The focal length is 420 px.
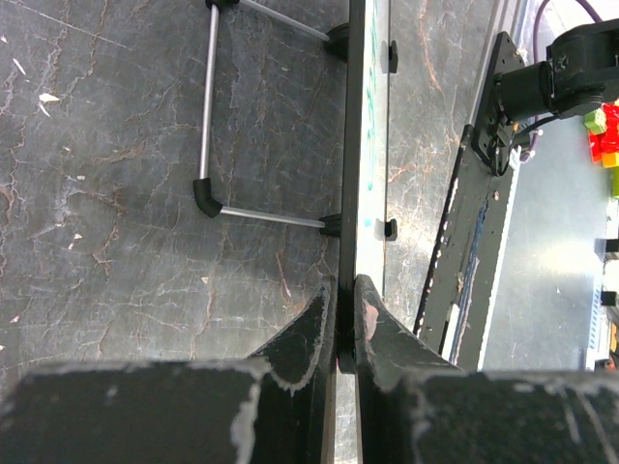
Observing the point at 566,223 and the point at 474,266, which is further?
the point at 566,223

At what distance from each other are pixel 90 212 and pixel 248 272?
10.1 cm

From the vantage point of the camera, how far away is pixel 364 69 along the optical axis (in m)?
0.143

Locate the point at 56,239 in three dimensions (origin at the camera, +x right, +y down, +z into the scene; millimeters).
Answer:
(-128, 4, 226)

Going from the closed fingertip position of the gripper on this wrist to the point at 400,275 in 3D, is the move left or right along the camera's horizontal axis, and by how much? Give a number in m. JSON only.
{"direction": "right", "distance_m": 0.073}

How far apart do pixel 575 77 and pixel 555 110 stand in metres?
0.051

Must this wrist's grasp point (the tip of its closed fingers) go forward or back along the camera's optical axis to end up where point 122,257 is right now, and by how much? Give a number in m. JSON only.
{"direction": "forward", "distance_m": 0.096}

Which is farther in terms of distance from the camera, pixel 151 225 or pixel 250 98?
pixel 250 98

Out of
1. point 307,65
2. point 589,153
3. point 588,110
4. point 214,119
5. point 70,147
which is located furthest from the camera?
point 589,153

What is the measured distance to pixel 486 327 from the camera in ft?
1.551

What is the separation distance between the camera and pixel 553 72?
1.450 ft

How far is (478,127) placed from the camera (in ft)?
1.583

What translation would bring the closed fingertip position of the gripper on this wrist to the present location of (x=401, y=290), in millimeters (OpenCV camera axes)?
(74, 36, 240)

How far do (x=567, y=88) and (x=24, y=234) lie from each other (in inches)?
19.52

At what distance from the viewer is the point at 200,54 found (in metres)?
0.282

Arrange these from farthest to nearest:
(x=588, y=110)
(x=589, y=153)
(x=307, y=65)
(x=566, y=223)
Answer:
1. (x=589, y=153)
2. (x=566, y=223)
3. (x=588, y=110)
4. (x=307, y=65)

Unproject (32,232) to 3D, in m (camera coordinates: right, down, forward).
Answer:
(-0.137, 0.000, 0.221)

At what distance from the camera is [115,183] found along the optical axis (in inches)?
9.65

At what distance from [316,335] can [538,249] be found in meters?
0.588

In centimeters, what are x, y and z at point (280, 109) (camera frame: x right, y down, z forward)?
(-2.1, -9.2, 31.8)

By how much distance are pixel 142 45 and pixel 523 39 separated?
56.8cm

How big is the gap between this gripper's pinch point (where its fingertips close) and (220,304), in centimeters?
15.0

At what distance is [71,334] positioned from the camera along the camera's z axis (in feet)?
0.745

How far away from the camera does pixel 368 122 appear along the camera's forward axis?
5.96 inches

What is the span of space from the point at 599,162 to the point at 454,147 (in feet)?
1.780

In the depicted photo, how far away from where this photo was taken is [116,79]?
0.819 ft

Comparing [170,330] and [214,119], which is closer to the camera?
[170,330]
